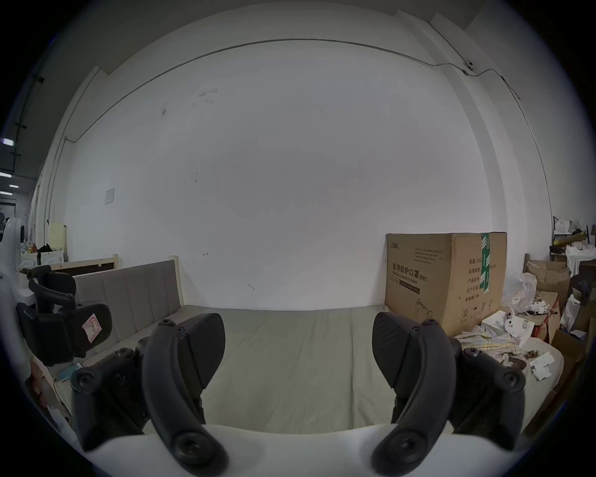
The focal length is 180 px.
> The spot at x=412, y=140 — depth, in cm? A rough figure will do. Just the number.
105
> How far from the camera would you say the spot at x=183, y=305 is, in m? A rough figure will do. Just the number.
1.10
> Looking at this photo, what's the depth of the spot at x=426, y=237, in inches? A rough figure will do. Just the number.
26
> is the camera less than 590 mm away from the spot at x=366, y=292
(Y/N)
N
